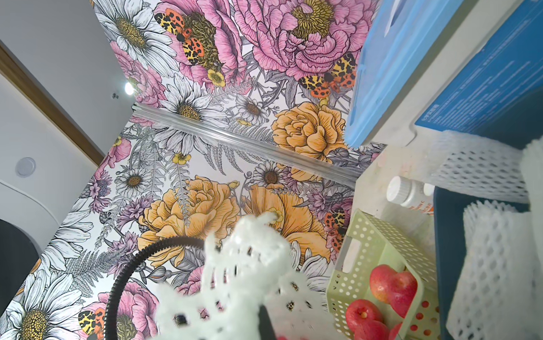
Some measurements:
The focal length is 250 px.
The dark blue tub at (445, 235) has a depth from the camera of 30.2 cm.
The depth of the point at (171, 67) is 80.8 cm.
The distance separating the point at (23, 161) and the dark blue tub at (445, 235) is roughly 232.6 cm.
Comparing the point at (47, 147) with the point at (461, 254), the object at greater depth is the point at (47, 147).
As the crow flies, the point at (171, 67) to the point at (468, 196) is 83.4 cm.
